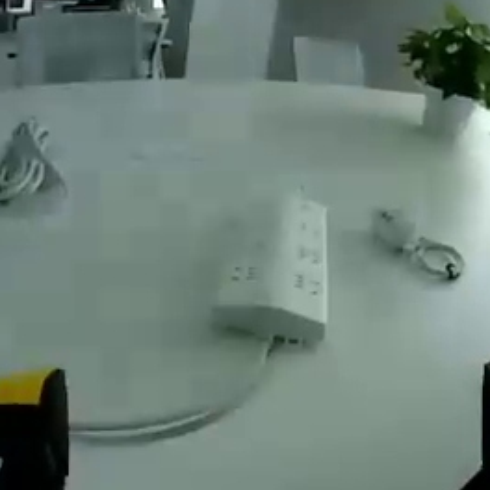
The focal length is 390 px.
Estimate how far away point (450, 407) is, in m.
0.242
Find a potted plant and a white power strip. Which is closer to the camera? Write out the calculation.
Potted plant: pixel (461, 58), depth ≈ 87.4 cm
White power strip: pixel (271, 296), depth ≈ 29.9 cm
Comparison: 29.9 < 87.4
Closer to the camera: white power strip
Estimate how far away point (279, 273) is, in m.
0.327
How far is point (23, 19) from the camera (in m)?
1.008
